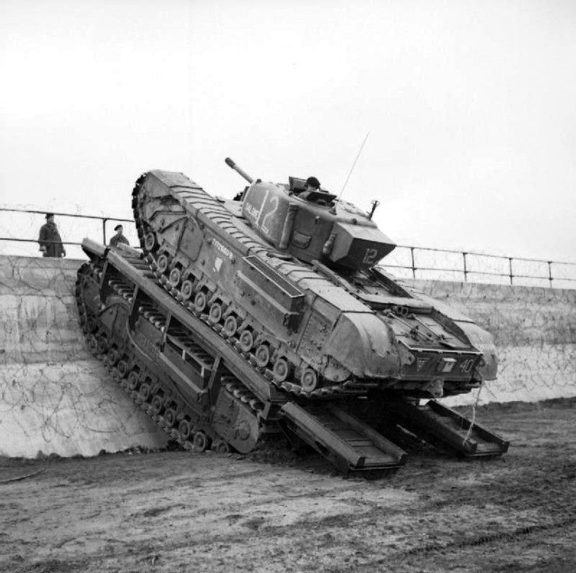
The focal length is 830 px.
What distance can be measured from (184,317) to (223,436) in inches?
72.9

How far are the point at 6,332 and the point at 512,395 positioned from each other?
40.3ft

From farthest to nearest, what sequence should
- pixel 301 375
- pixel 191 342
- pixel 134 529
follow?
pixel 191 342 → pixel 301 375 → pixel 134 529

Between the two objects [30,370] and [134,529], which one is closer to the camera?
[134,529]

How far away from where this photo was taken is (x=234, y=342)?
1151 cm

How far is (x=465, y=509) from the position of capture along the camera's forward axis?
338 inches

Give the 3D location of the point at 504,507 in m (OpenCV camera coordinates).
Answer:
(2.27, 2.31, 8.72)

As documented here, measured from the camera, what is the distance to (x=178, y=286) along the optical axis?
497 inches

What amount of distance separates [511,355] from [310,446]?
11.7 m

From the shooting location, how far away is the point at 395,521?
802cm

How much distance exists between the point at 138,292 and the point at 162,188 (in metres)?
1.69

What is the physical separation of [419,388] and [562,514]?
3013 mm

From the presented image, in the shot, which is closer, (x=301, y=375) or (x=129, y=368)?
(x=301, y=375)

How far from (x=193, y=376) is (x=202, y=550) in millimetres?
5361

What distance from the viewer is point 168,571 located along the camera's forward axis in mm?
6355

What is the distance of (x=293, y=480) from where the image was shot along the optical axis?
388 inches

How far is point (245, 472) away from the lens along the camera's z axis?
1027 centimetres

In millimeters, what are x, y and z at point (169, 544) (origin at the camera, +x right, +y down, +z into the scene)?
(-1006, 2187, 7062)

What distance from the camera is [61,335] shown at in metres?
14.3

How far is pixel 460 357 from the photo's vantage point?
11.2 metres

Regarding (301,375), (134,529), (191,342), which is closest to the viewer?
(134,529)

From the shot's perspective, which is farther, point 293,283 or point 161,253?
point 161,253

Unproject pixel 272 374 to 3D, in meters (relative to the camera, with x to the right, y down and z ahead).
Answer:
(-0.21, 1.16, 10.98)
